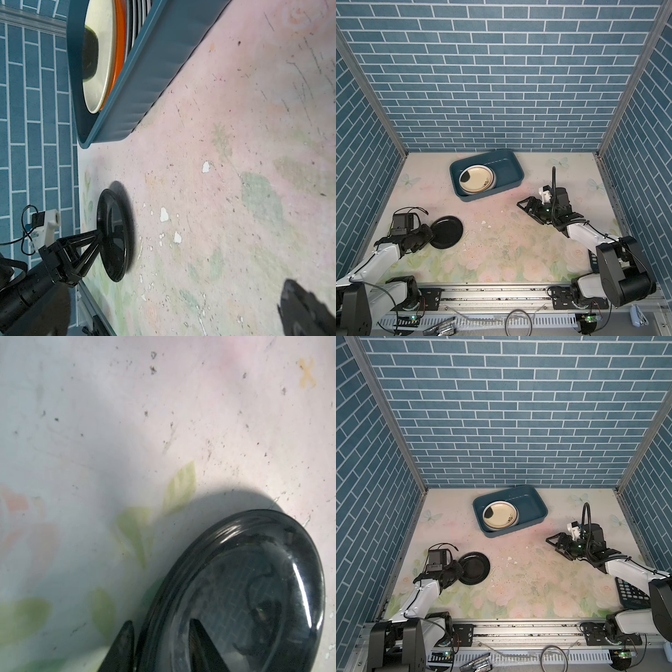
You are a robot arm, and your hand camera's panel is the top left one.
Operator: Looking at this frame, should the TCP go left to align with the orange plate at x=119, y=31? Write 1 for yes and 0 for no.
Robot: 1
Operator: how far till the fingertips are even with the orange plate at x=119, y=31
Robot: 9.0 inches
